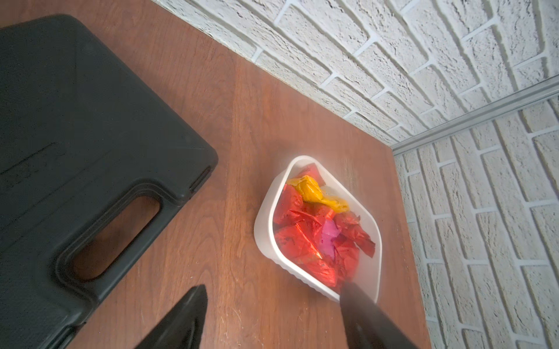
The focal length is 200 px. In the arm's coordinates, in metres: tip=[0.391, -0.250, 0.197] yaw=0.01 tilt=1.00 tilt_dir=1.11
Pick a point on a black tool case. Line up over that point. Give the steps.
Black tool case: at (97, 146)
Where the gripper would land: (186, 274)
Gap right in the image ≈ -0.103 m
Gap up in the image ≈ 0.099 m
Image right, in the arm's axes = (cos(yaw), sin(yaw)) = (cos(0.01), sin(0.01)) = (1.000, 0.010)
Image up, in the arm's axes = (-sin(yaw), cos(yaw)) = (-0.010, 1.000)
Move = gap right × image right + gap up × image up = -0.103 × (1.000, 0.010) + 0.099 × (-0.010, 1.000) = (-0.104, 0.098) m
Target = tip + move = (0.391, -0.250) + (-0.104, 0.098) = (0.287, -0.152) m
Distance to move = √((-0.104)² + 0.098²) = 0.143 m
Lined up already (within 0.02 m)? 0.143 ≥ 0.02, so no
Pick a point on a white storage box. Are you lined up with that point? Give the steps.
White storage box: at (367, 275)
Where the gripper would land: (186, 274)
Gap right in the image ≈ 0.296 m
Gap up in the image ≈ -0.008 m
Image right, in the arm's axes = (cos(yaw), sin(yaw)) = (cos(0.01), sin(0.01)) = (1.000, 0.010)
Image up, in the arm's axes = (-sin(yaw), cos(yaw)) = (-0.010, 1.000)
Move = gap right × image right + gap up × image up = 0.296 × (1.000, 0.010) + (-0.008) × (-0.010, 1.000) = (0.296, -0.005) m
Target = tip + move = (0.391, -0.250) + (0.296, -0.005) = (0.687, -0.255) m
Distance to move = √(0.296² + (-0.005)²) = 0.296 m
Lined up (within 0.02 m)? 0.296 ≥ 0.02, so no
